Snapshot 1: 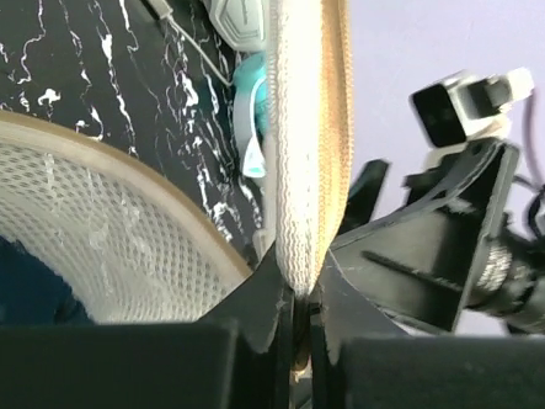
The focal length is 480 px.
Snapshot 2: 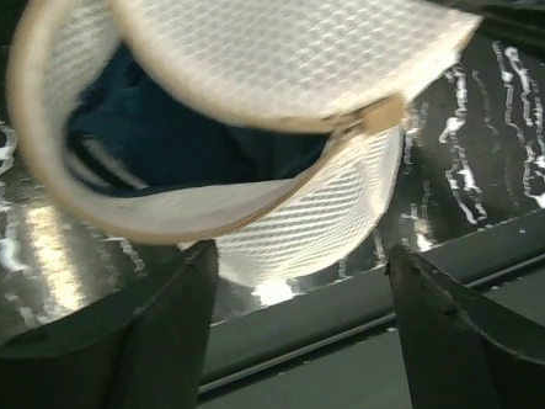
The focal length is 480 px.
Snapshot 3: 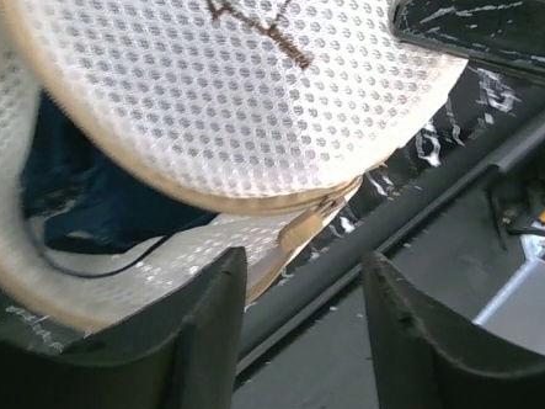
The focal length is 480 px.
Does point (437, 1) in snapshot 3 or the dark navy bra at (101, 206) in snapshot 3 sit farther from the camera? The dark navy bra at (101, 206) in snapshot 3.
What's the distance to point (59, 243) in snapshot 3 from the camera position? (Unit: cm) Somewhere near 20.3 cm.
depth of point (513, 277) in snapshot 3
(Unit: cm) It's 47.3 cm away.
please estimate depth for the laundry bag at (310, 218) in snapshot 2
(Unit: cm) Around 20.7 cm.
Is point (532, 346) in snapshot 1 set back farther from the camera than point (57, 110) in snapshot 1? Nope.
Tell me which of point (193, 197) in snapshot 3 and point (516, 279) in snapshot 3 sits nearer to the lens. Point (193, 197) in snapshot 3 is closer to the camera.
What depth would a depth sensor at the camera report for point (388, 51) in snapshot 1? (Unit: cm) 79.5 cm.
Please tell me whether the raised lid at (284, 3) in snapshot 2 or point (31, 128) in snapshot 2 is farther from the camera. Point (31, 128) in snapshot 2, by depth.
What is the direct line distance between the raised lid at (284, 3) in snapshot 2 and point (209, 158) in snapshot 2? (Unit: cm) ~12.1 cm
